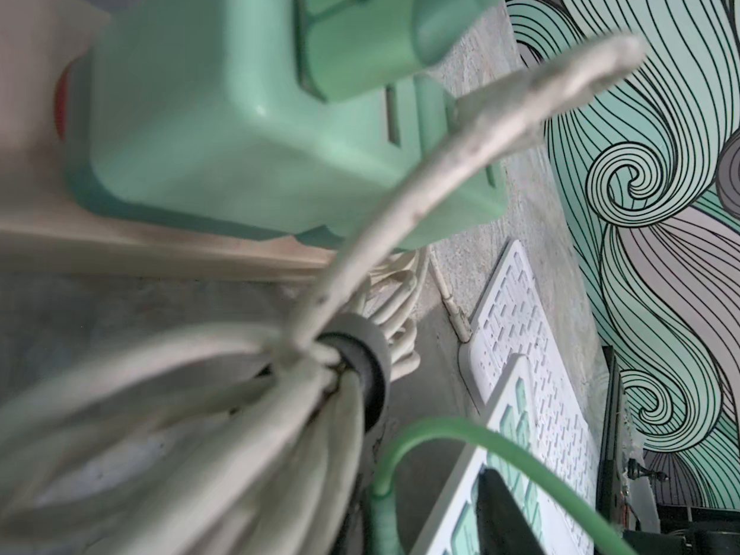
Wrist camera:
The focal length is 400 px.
Q: What would it take, sideways and vertically, for the arm to point at the green plug @ [390, 7]?
A. left by 0.1 inches, down by 3.6 inches
B. left by 0.1 inches, up by 3.6 inches
A: B
Q: How much lateral travel brings the tool tip in line with the green adapter?
A: Left by 0.8 inches
Q: image from the wrist: is it up or down to get on the green adapter
A. down
B. up
A: B
